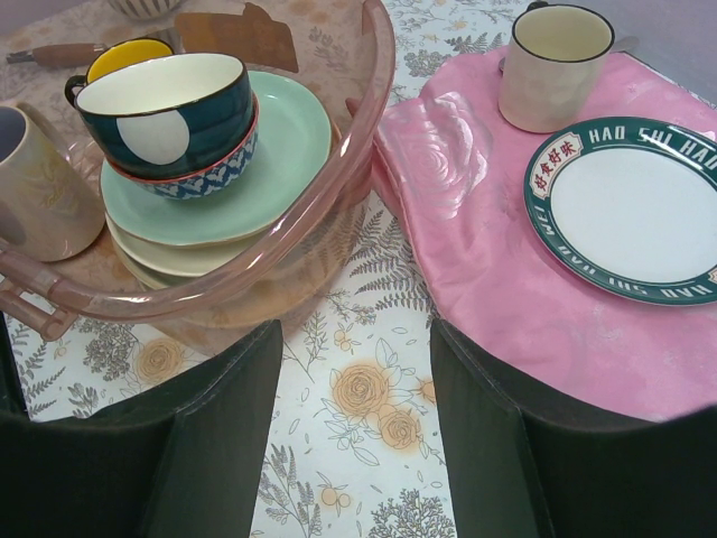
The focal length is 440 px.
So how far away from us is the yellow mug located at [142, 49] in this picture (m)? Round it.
0.44 meters.

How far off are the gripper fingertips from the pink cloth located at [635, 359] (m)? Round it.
0.28 meters.

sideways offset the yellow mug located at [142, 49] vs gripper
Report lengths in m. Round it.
Left: 0.22 meters.

